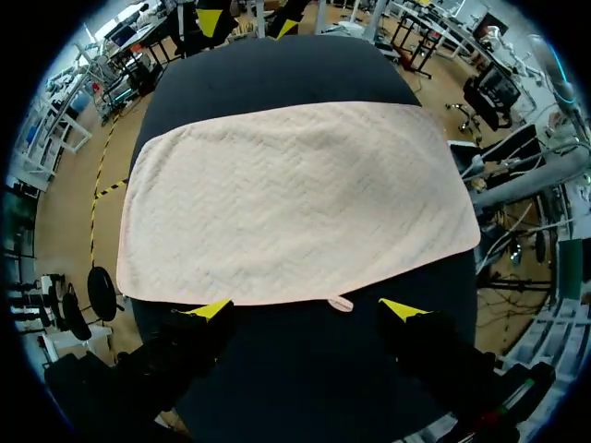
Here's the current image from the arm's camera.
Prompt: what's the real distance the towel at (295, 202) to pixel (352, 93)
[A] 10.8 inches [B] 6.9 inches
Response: [A]

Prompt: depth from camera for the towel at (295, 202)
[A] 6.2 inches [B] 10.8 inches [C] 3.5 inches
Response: [B]

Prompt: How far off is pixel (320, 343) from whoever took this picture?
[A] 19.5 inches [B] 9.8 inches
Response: [B]

